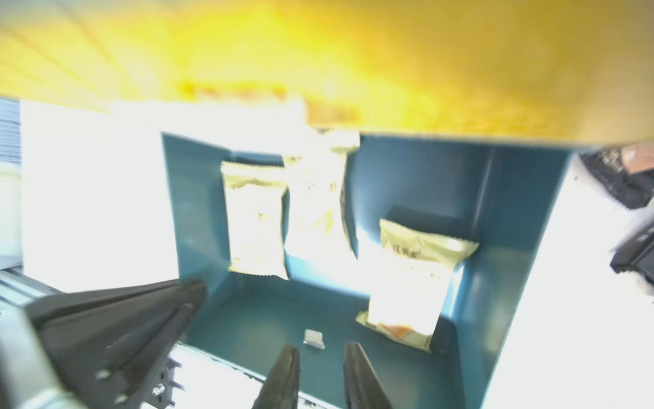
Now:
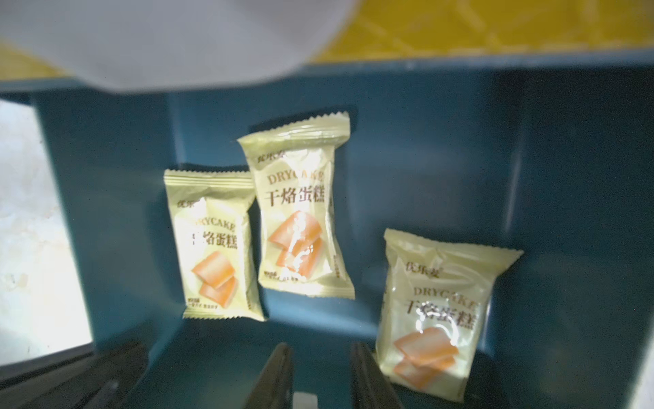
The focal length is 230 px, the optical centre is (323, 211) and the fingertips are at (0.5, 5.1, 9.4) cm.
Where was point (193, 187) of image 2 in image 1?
[242, 175]
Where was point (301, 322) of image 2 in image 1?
[314, 283]
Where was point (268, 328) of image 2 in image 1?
[290, 285]
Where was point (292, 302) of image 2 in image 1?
[308, 267]
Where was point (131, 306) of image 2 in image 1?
[198, 257]
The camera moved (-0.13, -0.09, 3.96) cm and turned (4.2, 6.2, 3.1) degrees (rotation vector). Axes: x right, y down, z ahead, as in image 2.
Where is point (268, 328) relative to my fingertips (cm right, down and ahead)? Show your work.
Same point in image 1: (290, 285)
Lens distortion: small, but non-square pixels can throw off triangulation
Estimated depth ≈ 17.8 cm
Right of the camera ≈ -4.3 cm
Down from the camera ≈ 8.4 cm
Offset = (right, down, depth) - fingertips = (-4.3, 8.4, 17.8) - (0.5, 5.1, 9.4) = (-4.8, 3.3, 8.4) cm
If I closed now, would that point be between the fingertips? no
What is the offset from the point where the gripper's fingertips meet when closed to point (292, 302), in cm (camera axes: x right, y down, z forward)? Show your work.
Same point in image 1: (308, 267)
Lens distortion: small, but non-square pixels can throw off triangulation
Estimated depth ≈ 17.2 cm
Right of the camera ≈ -2.3 cm
Down from the camera ≈ 6.3 cm
Offset = (right, down, depth) - fingertips = (-2.3, 6.3, 17.2) - (0.5, 5.1, 9.4) = (-2.8, 1.2, 7.8) cm
If I closed now, would that point be between the fingertips? no
